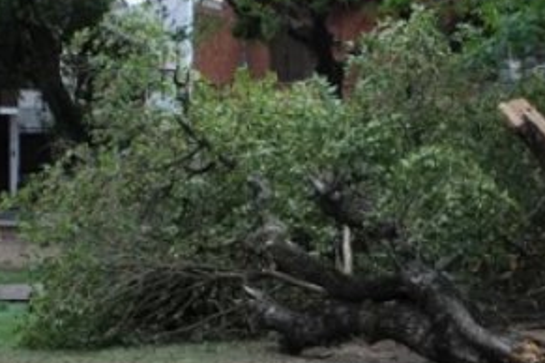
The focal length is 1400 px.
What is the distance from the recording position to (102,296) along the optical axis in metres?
12.3

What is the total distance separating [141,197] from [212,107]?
1.24m

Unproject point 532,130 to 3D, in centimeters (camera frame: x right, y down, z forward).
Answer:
(184, -37, 986)

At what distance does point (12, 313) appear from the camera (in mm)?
16300

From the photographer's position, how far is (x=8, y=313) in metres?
16.3

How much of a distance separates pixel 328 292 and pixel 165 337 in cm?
188

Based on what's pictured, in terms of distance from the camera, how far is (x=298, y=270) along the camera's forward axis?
11606 mm

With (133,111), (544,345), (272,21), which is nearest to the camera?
(544,345)

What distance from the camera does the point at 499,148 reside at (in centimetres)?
1289

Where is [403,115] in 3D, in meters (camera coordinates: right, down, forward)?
(1.19, -0.60, 12.69)

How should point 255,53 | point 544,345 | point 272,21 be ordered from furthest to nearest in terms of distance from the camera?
point 255,53, point 272,21, point 544,345

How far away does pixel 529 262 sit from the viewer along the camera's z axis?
1318cm

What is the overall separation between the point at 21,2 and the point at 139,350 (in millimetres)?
13063

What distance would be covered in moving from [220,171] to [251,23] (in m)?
9.63

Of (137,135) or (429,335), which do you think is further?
(137,135)

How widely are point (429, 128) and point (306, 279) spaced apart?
2140 mm

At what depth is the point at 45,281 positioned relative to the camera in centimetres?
1243

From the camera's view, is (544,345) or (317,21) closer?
(544,345)

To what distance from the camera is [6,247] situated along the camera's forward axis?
27.1 m

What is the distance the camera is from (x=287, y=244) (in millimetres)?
11692

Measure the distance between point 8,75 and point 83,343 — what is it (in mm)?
28420

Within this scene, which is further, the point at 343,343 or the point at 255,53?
the point at 255,53

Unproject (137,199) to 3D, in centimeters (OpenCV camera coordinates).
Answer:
(-120, 16, 1255)
